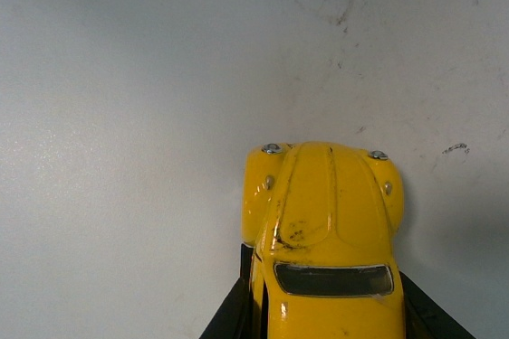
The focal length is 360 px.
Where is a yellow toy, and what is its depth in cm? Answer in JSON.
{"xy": [323, 202], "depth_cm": 8.7}
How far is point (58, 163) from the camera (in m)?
0.112
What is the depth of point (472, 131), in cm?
12.5
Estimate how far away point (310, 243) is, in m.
0.084
